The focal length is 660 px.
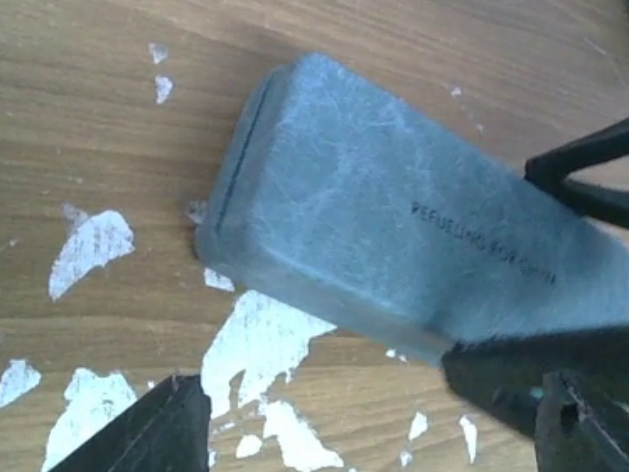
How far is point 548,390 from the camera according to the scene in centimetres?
9.3

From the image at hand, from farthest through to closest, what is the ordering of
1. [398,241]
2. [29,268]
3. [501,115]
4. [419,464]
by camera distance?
[501,115], [419,464], [398,241], [29,268]

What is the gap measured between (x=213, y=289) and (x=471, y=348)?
0.243 ft

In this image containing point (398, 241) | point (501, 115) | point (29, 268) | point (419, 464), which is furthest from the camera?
point (501, 115)

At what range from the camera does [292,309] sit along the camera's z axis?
0.206m

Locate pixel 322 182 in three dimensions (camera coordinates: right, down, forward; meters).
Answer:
(0.003, -0.015, 0.179)

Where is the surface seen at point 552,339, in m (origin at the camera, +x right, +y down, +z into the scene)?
(0.056, 0.024, 0.155)

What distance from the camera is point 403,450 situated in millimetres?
219

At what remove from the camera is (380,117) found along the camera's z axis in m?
0.194

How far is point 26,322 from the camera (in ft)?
0.547

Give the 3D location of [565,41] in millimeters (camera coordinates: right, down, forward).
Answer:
(127, -98, 318)

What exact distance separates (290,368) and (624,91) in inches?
9.87

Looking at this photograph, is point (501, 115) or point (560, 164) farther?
point (501, 115)

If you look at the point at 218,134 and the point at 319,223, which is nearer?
the point at 319,223

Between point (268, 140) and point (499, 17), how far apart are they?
6.71 inches

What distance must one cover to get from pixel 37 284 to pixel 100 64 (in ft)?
0.207

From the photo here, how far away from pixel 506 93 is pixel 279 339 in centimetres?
15.7

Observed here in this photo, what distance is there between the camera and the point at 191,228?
0.194 meters

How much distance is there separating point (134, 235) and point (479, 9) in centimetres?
18.8

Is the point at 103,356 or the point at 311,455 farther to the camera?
the point at 311,455

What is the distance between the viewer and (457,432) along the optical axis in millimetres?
232

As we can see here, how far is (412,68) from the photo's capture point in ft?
0.836

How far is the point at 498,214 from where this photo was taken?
0.214 metres
